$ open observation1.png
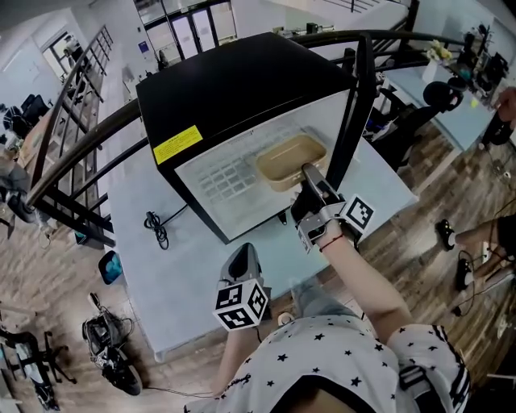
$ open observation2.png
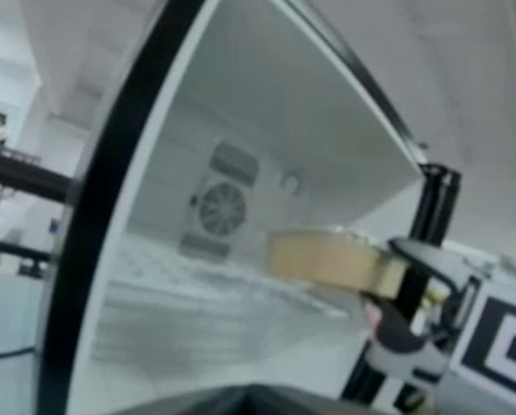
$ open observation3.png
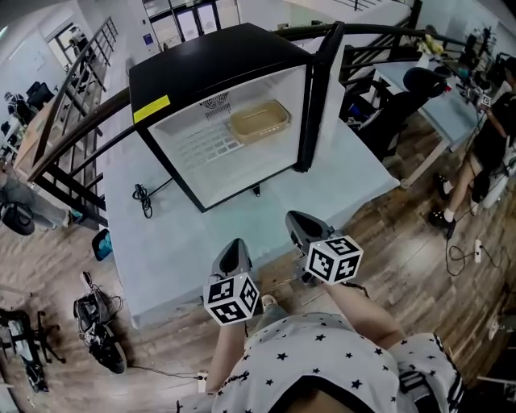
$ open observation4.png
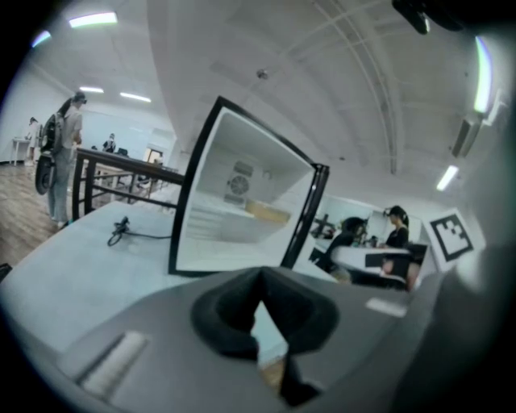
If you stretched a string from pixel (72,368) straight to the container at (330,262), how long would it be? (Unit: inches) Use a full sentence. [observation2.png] The actual distance between pixel (72,368) and the container at (330,262) is close to 8 inches.
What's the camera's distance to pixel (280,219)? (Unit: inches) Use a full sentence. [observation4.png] The camera sees pixel (280,219) at a depth of 17 inches.
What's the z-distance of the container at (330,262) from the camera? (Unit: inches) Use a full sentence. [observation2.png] The estimated depth of the container at (330,262) from the camera is 8 inches.
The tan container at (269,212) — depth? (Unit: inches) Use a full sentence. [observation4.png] Relative to the camera, the tan container at (269,212) sits at a depth of 15 inches.
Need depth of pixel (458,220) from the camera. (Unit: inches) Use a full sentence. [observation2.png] The distance between the camera and pixel (458,220) comes out to 154 inches.
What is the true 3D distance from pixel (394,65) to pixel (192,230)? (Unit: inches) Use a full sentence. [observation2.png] The segment joining pixel (394,65) and pixel (192,230) has a length of 132 inches.
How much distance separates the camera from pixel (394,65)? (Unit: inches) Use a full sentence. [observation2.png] Relative to the camera, pixel (394,65) sits at a depth of 111 inches.
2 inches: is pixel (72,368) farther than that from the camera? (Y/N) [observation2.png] Y
